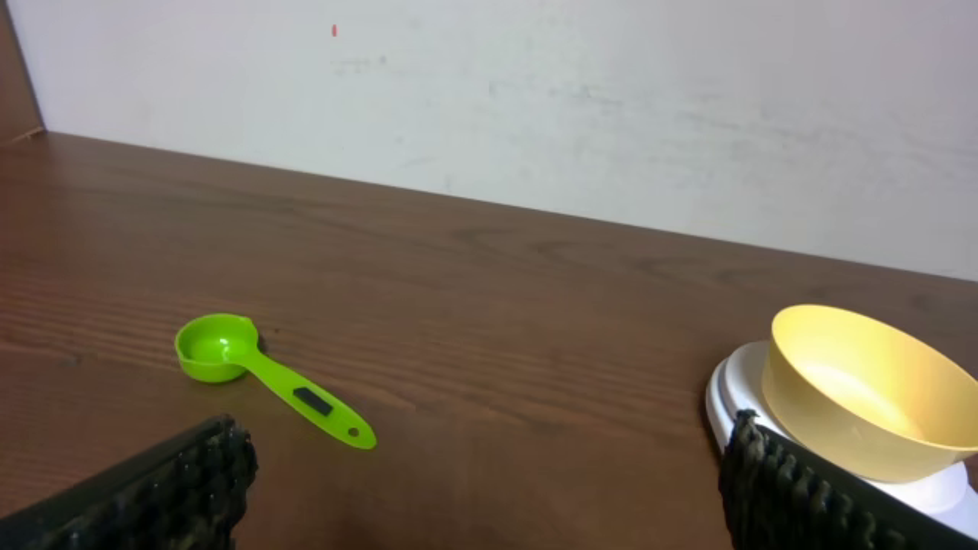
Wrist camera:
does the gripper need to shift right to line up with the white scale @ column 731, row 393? Yes
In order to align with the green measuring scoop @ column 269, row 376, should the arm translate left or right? The green measuring scoop @ column 269, row 376? left.
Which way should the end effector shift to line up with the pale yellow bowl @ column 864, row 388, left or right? Right.
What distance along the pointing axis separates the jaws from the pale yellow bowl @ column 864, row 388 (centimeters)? That'd be 18.7 cm.
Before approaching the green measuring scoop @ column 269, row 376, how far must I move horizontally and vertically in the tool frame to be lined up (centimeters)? It's 13.5 cm left and 11.4 cm down.
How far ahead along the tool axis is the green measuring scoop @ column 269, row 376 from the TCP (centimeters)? 17.1 cm forward.
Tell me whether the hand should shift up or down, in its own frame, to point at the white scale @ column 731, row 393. For pointing at the white scale @ column 731, row 393, the required vertical shift in the gripper's frame is down.
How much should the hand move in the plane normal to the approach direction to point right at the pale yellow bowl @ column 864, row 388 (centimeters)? It's 24.4 cm right and 13.7 cm down in the gripper's frame.
